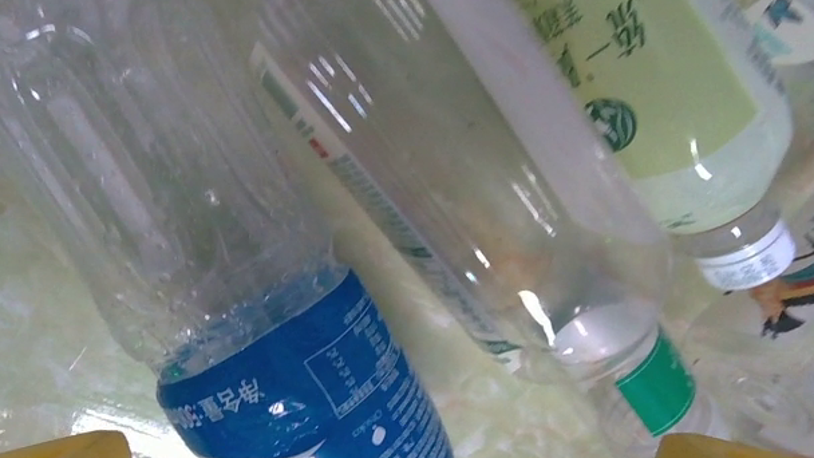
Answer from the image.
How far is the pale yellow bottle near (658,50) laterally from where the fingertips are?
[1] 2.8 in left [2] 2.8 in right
2
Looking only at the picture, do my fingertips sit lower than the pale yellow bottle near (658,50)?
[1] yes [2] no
1
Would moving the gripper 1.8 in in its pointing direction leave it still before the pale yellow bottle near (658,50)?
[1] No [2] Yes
2
